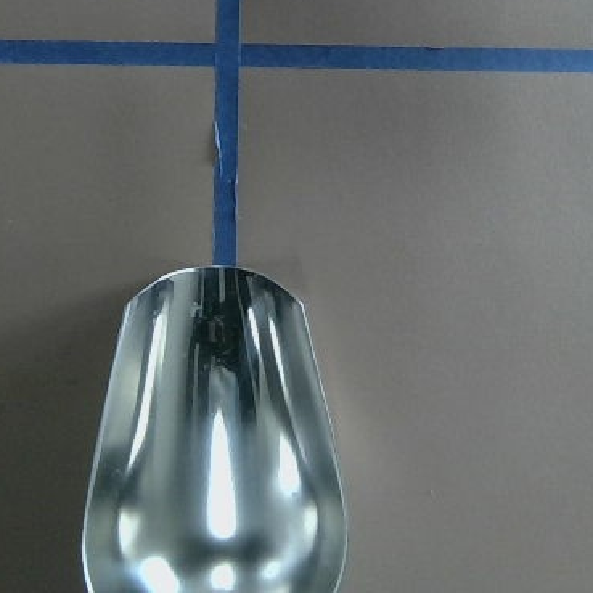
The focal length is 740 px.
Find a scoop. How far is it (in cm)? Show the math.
Location: (216, 489)
Edge pixels: (100, 429), (330, 429)
Apparent span = 330 − 100 = 230 px
Actual span ≈ 9.0 cm
Depth = focal length × actual span ÷ apparent span = 740 × 9.0 ÷ 230 = 29.0 cm
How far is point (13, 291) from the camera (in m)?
0.310
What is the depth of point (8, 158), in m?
0.310
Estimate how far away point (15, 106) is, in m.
0.310
